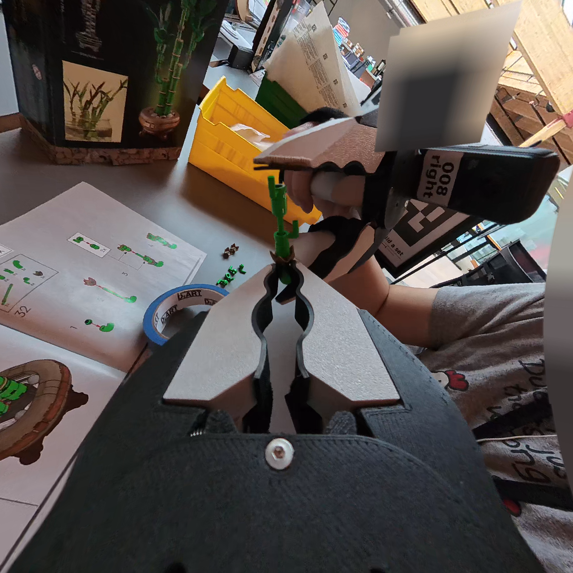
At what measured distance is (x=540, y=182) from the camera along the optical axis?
0.145m

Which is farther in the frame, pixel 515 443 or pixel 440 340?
pixel 440 340

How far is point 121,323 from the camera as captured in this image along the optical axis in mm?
249

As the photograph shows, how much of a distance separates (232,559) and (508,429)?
365mm

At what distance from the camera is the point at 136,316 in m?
0.263

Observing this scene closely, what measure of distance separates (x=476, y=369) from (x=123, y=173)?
0.568m

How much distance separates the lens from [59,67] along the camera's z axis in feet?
0.767

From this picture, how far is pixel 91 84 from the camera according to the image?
0.261 metres

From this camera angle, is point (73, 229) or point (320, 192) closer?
point (320, 192)

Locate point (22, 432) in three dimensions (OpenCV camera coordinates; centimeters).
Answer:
(-19.3, 10.7, 17.6)

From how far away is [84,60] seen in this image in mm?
242

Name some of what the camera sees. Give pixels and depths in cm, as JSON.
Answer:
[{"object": "yellow bin", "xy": [229, 139], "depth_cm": 41.5}, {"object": "open instruction booklet", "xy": [93, 263], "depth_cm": 26.6}, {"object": "thin green lego stem", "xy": [280, 217], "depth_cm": 12.0}, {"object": "blue tape roll", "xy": [173, 310], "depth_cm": 28.6}]

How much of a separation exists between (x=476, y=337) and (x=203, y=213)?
459 mm

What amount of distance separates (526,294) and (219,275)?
1.419ft

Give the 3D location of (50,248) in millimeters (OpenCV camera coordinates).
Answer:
(-244, -39, 248)

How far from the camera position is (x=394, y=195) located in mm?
191

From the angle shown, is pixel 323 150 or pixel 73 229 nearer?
pixel 323 150

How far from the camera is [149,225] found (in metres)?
0.335
